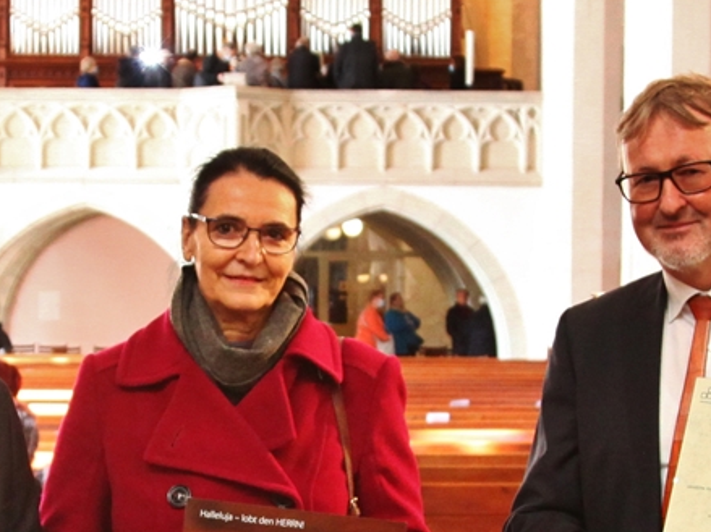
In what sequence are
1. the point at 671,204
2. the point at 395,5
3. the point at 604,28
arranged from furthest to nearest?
the point at 395,5 > the point at 604,28 > the point at 671,204

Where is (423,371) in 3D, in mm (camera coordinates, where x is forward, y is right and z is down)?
(15748, 628, 975)

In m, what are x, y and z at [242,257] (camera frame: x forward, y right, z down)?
(2.43, -0.16, -0.01)

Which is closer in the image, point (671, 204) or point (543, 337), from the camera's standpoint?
point (671, 204)

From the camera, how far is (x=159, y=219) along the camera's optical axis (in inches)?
789

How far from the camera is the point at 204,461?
2398 millimetres

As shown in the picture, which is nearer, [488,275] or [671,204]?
[671,204]

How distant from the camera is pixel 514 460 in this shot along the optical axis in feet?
27.3

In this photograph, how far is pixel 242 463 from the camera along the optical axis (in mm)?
2393

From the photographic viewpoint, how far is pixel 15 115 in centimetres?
1998

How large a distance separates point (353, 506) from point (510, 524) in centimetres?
23

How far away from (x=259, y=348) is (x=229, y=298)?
0.09 meters

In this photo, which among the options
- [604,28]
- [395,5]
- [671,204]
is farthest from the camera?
[395,5]

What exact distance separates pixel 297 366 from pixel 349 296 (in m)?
20.9

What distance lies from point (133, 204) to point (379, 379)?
1778 cm

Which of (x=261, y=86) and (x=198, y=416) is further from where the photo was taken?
(x=261, y=86)

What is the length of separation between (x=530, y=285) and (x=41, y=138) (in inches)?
238

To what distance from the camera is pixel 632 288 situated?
8.40 ft

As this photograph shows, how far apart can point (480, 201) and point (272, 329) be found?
17.7 metres

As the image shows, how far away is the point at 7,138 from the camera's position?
19.9 metres

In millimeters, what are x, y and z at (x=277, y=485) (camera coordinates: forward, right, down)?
(2387, -110, 311)

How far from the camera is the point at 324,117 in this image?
20275 millimetres

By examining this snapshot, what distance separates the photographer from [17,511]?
95.8 inches
